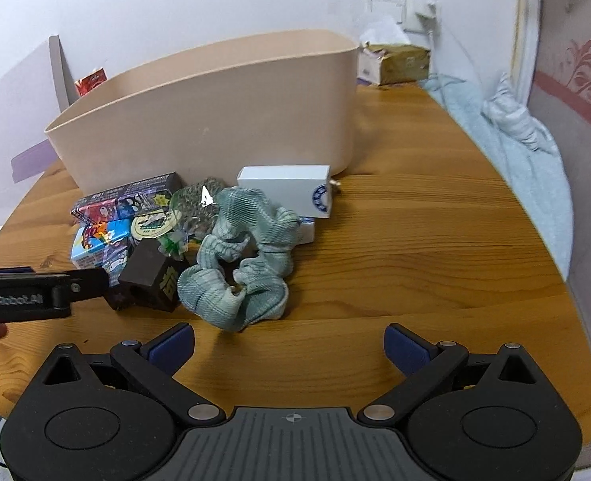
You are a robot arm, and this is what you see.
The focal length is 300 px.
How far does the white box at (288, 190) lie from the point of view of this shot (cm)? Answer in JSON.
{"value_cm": 18.8}

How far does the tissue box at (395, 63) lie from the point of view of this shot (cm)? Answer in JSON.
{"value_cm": 42.7}

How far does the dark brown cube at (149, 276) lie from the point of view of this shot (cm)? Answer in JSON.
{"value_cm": 17.0}

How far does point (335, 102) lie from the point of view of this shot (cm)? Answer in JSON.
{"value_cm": 20.2}

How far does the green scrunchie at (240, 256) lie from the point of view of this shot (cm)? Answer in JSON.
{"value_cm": 20.0}

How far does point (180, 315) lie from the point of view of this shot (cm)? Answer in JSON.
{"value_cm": 18.4}

